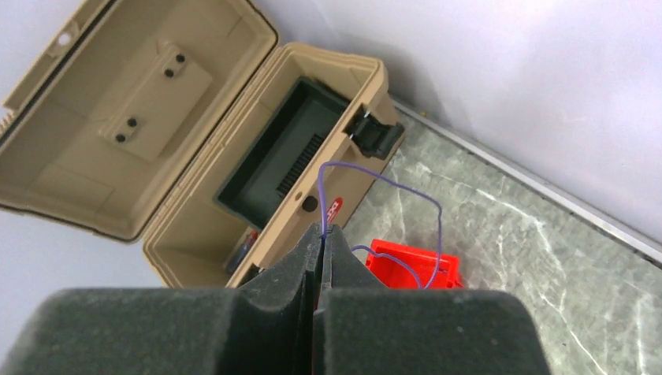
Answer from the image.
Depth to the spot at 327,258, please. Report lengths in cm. 9.9
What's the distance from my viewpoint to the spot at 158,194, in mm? 585
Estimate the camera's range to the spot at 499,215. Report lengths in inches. 18.9
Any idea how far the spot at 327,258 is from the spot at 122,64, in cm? 51.9
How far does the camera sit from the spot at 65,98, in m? 0.450
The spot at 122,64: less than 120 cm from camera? Yes.
